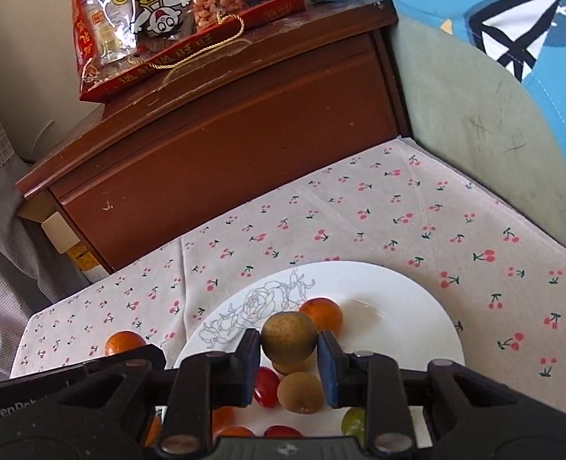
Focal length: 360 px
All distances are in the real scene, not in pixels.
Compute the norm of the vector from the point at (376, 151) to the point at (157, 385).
That's roughly 0.379m.
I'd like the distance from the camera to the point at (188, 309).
Somewhere near 0.317m.
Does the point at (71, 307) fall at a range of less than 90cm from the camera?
Yes.
